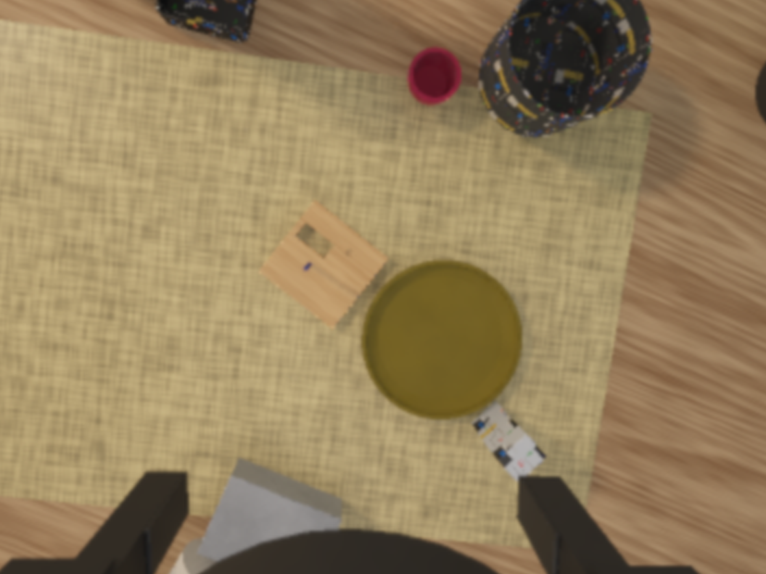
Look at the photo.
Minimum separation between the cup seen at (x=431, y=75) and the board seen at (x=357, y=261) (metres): 0.127
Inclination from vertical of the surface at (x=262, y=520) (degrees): 90
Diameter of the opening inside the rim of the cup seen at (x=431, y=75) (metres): 0.039
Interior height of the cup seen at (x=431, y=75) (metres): 0.025
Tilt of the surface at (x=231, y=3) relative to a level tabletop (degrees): 0
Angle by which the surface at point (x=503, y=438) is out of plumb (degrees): 1
